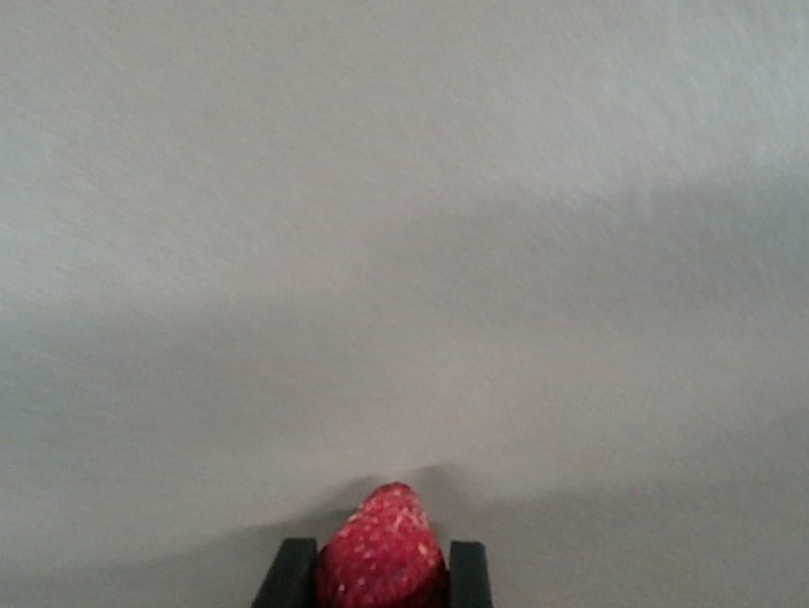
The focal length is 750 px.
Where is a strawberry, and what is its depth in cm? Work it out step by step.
Position in the image: (380, 574)
Opposite edges: (316, 581), (448, 581)
Span in pixels = 448 − 316 = 132 px
True span ≈ 2.6 cm
Distance = focal length × true span ÷ span in pixels = 750 × 2.6 ÷ 132 = 14.8 cm
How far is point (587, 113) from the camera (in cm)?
16.4
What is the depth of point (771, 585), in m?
0.179
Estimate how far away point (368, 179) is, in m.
0.163
